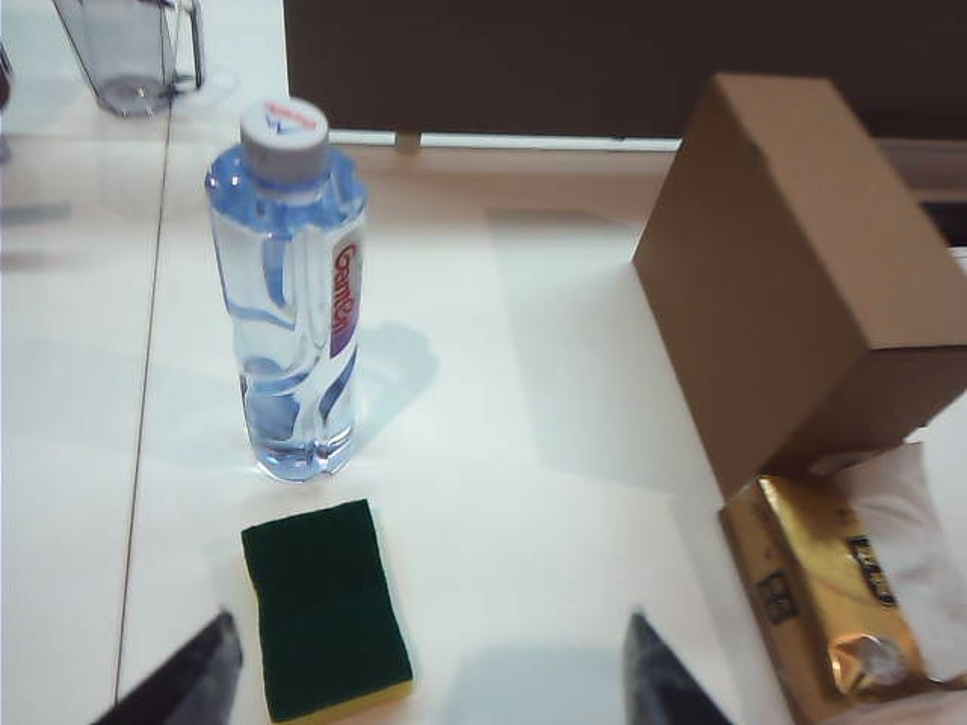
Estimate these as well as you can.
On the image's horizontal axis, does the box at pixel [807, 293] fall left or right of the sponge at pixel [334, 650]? right
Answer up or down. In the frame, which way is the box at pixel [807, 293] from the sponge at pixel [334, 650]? up
